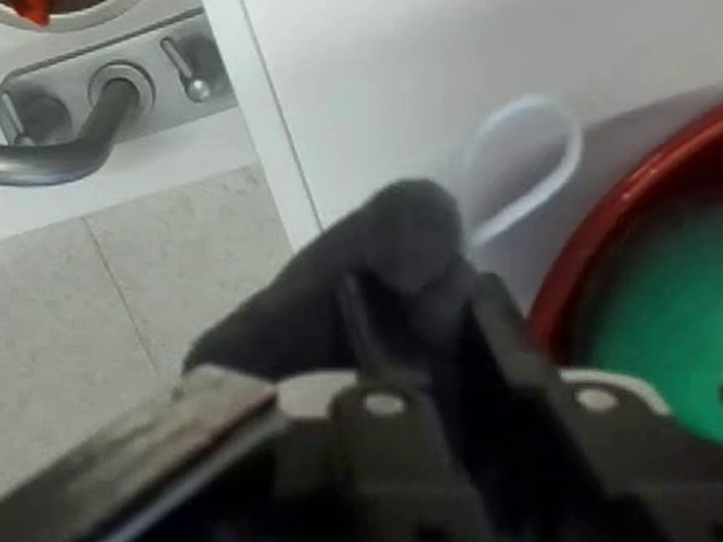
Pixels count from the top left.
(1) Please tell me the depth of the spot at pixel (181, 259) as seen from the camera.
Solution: About 1.183 meters.
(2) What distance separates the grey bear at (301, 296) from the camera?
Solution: About 0.167 meters.
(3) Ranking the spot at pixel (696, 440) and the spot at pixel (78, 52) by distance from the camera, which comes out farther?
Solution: The spot at pixel (78, 52).
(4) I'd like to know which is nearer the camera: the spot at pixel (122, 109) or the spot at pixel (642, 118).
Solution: The spot at pixel (642, 118).
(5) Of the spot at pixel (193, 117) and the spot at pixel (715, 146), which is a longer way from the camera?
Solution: The spot at pixel (193, 117).
